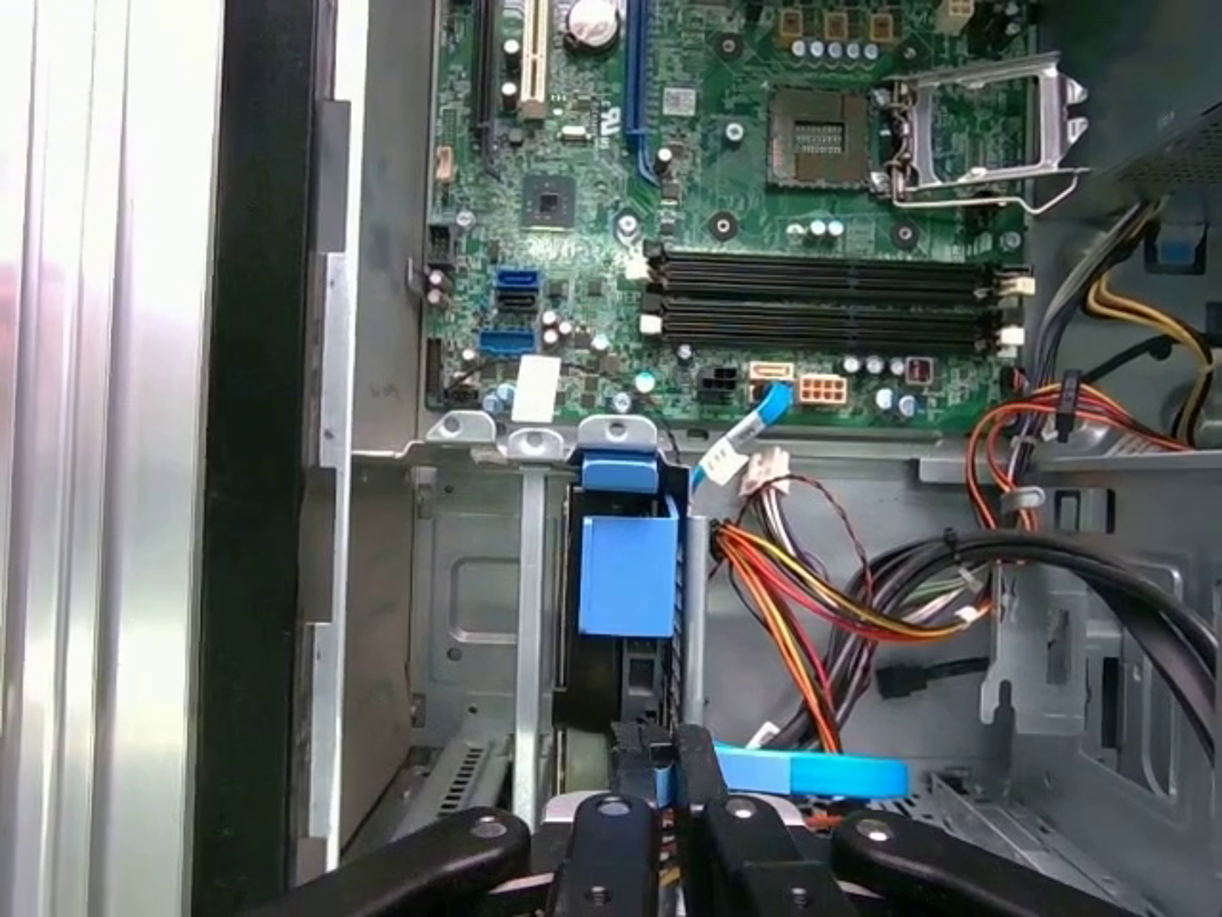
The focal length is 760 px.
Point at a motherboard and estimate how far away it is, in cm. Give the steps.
Pixel: (663, 211)
Edge pixels: (432, 203), (1022, 217)
Size in pixels = sqrt((1022 - 432)**2 + (217 - 203)**2) = 590 px
Physical size ~ 24.2 cm
Distance from the camera = focal length * physical size / size in pixels = 760 * 24.2 / 590 = 31.2 cm
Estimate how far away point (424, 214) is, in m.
0.306
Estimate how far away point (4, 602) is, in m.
0.322
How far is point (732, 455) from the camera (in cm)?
25.7
